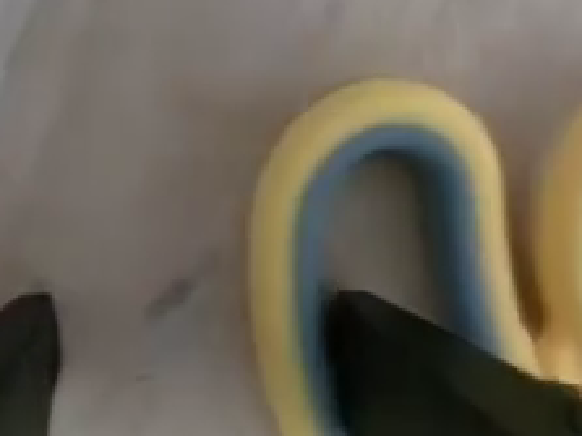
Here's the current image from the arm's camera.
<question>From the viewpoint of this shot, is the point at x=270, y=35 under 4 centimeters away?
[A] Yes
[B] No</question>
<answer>[B] No</answer>
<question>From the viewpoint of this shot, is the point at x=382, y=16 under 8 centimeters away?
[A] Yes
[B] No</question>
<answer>[B] No</answer>
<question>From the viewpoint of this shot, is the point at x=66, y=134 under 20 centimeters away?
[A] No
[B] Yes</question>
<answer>[B] Yes</answer>
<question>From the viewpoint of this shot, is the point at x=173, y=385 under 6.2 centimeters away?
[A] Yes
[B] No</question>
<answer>[B] No</answer>
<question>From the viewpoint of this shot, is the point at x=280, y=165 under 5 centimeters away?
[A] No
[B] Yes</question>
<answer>[A] No</answer>
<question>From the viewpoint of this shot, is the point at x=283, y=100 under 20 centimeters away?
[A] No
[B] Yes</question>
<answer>[B] Yes</answer>
